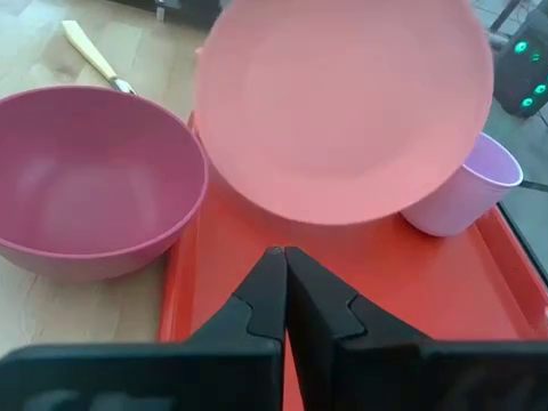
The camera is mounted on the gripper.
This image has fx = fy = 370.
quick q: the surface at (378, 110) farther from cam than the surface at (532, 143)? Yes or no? No
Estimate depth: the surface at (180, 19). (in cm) The camera is 53.9cm from the surface at (180, 19).
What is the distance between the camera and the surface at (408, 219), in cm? Approximately 39.8cm.
